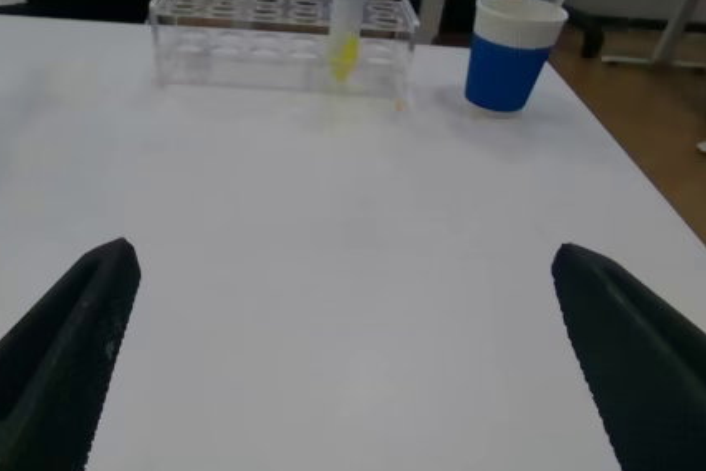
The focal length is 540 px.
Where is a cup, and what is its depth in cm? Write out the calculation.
Location: (517, 29)
Edge pixels: (473, 44), (544, 63)
Size in pixels = √((544 − 473)² + (63 − 44)²) = 73 px
Real size ≈ 6.5 cm
Distance = focal length × real size ÷ size in pixels = 540 × 6.5 ÷ 73 = 48.1 cm
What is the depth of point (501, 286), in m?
0.339
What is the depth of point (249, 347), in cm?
28.9
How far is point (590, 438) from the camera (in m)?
0.262
